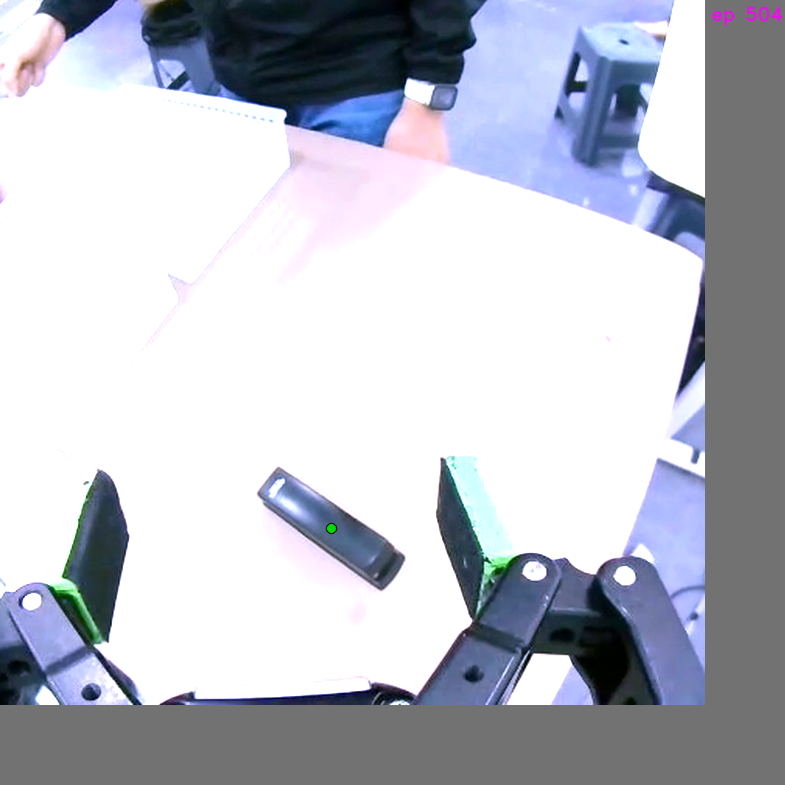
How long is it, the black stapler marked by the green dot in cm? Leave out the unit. 12.1
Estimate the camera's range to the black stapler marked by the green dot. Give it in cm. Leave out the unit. 38.7
